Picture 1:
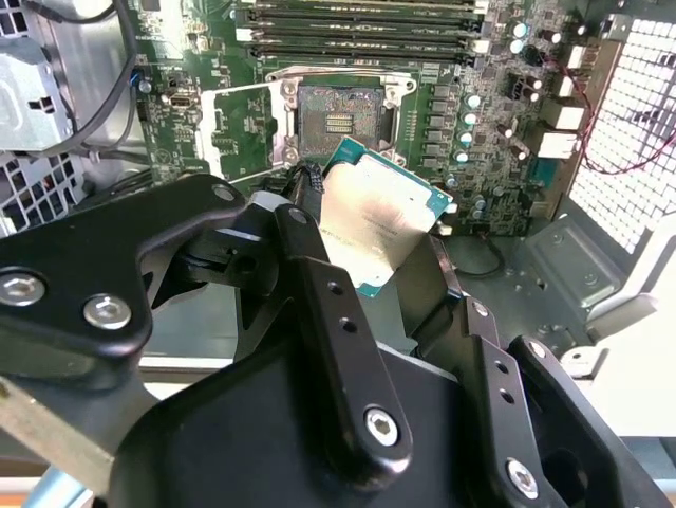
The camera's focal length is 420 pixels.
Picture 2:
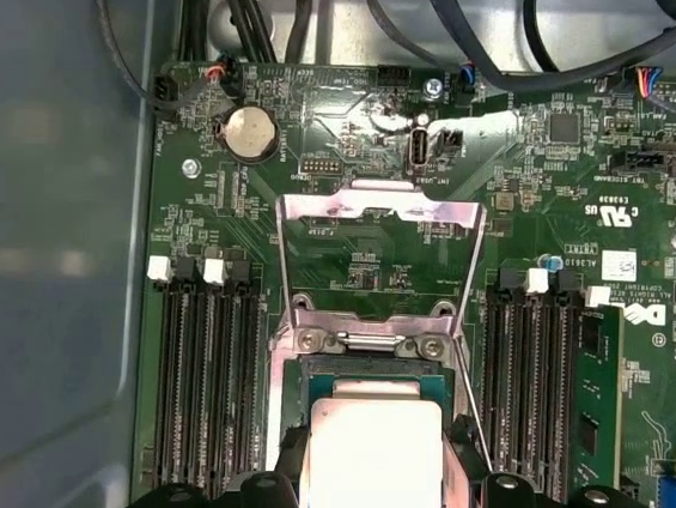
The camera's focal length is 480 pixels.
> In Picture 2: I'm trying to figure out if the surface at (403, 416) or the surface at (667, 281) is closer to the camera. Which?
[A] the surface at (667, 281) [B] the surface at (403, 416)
B
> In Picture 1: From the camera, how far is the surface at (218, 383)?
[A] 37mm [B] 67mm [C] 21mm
B
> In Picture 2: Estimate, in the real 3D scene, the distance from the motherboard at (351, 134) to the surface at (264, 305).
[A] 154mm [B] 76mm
B
